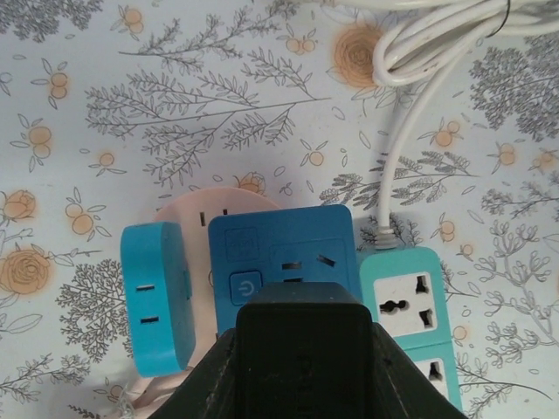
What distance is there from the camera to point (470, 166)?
251 mm

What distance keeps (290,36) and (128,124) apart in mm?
119

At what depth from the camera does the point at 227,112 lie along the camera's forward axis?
0.802ft

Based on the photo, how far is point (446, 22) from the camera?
21.9 centimetres

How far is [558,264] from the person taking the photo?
25.0 cm

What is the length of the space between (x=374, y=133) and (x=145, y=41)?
0.524 feet

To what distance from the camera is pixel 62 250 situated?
0.765 feet

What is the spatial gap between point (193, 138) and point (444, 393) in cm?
21.3

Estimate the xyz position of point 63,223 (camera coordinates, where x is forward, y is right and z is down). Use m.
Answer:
(0.234, -0.131, 0.009)

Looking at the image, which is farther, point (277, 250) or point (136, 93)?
point (136, 93)

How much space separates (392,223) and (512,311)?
0.101 metres

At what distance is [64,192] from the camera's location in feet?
0.772

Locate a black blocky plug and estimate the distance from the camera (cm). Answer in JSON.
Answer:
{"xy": [304, 335], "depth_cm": 7.1}

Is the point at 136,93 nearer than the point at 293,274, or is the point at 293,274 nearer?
the point at 293,274

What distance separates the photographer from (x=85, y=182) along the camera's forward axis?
0.776 feet

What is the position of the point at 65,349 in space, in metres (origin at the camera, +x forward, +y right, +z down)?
(0.229, -0.128, 0.084)

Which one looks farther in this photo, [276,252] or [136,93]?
[136,93]

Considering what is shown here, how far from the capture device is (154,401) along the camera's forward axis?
22.5cm
